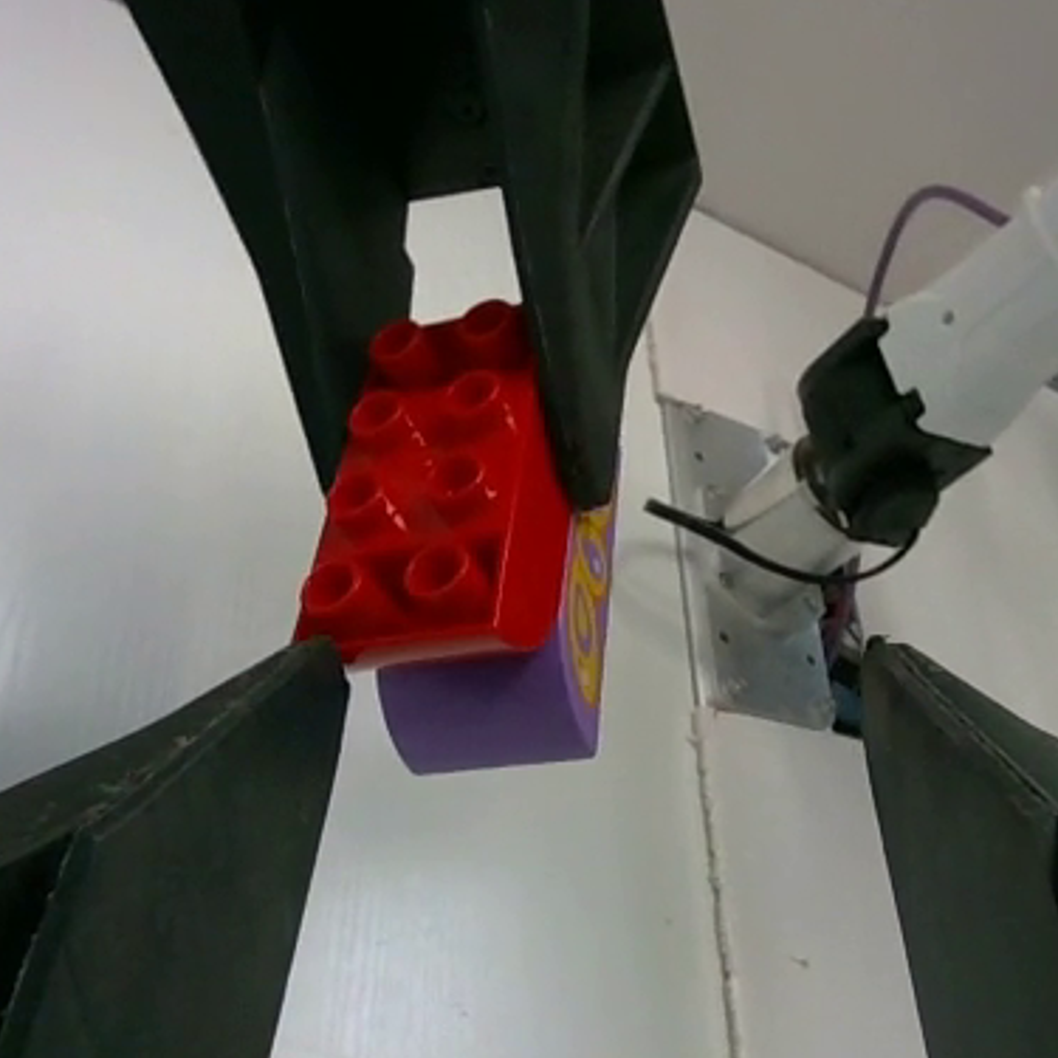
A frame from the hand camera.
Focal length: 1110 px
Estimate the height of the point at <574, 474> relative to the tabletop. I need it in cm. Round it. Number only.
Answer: 28
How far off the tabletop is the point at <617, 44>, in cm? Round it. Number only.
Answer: 31
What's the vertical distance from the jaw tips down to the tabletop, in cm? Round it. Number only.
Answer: 28
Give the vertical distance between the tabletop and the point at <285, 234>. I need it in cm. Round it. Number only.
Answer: 27
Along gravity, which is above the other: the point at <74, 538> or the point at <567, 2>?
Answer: point at <567, 2>
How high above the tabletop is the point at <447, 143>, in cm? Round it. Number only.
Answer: 27
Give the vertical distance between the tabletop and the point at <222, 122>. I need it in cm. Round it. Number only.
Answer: 28
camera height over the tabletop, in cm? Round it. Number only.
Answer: 39
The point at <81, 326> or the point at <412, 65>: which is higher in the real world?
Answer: point at <412, 65>
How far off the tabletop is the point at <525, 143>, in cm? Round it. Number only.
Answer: 31
